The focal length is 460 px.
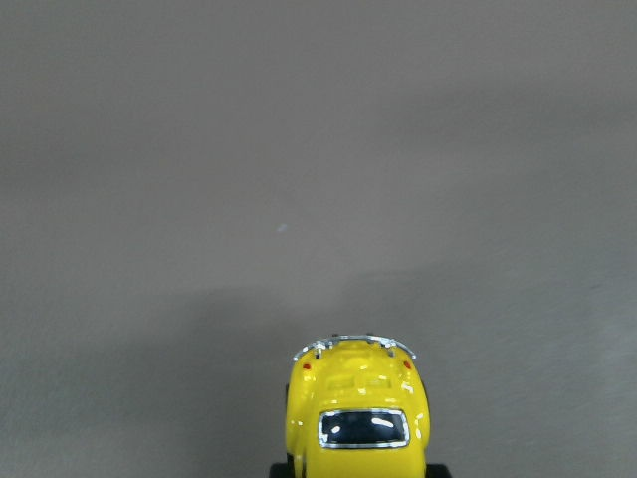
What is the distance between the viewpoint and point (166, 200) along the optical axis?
0.817 ft

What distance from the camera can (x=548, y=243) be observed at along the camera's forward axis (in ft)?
0.832

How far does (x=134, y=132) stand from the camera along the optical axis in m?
0.255

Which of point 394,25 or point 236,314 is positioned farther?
point 394,25

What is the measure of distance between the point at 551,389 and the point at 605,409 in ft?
0.103

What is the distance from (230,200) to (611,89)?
0.764ft

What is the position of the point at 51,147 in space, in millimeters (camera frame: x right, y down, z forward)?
(-146, -49, 251)

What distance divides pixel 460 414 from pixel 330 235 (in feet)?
0.382

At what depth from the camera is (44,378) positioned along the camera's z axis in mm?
234

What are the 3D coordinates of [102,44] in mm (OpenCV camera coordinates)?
(-124, -111, 263)

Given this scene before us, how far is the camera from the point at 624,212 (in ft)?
0.846

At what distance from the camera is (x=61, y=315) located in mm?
238

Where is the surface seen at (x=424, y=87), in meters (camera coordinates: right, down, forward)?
(0.061, -0.087, 0.266)

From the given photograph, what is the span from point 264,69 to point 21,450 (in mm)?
237

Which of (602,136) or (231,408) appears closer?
(231,408)

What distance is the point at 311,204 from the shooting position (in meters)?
0.250

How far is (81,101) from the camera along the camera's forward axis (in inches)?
10.06

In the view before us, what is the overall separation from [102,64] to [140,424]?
198mm

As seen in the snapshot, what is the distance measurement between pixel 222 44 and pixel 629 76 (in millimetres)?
243

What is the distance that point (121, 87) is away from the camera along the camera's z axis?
258 mm
